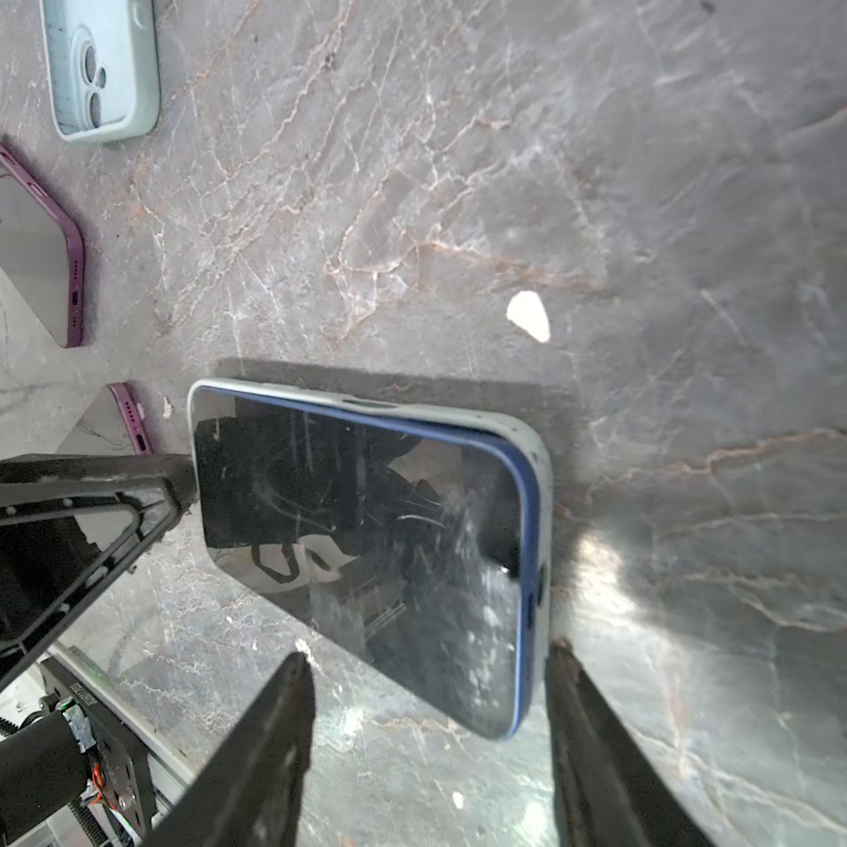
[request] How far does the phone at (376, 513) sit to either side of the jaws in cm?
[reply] left by 1.2
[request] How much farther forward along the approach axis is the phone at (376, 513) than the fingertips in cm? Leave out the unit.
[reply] 4.2
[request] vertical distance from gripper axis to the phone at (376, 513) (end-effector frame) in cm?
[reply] up by 0.5
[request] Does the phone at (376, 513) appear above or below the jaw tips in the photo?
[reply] above
